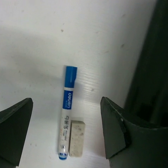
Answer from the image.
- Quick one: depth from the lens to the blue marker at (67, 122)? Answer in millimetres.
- That's 203 mm.
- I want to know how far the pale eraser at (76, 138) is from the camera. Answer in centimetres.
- I'd say 20.9 cm.
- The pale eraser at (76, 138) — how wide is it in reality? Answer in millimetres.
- roughly 22 mm
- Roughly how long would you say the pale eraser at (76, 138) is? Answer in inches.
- Approximately 2.2 in.
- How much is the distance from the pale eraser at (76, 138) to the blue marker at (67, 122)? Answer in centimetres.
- I'd say 3.0 cm.
